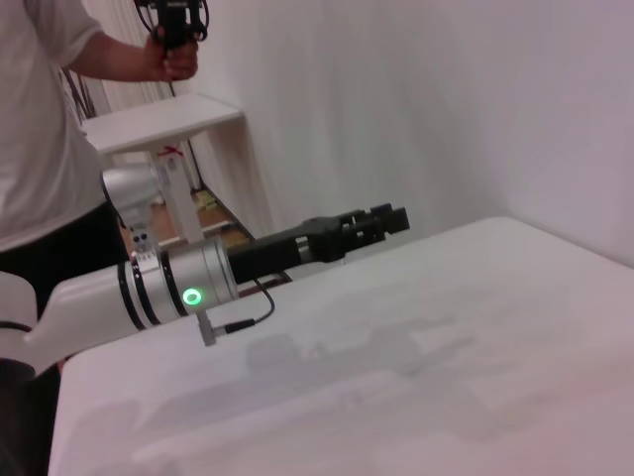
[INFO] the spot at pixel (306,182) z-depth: 68 inches
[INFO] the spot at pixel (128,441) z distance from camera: 21 inches
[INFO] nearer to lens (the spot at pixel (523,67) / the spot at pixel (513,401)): the spot at pixel (513,401)
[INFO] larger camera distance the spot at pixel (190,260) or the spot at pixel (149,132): the spot at pixel (149,132)
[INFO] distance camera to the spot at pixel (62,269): 45 inches
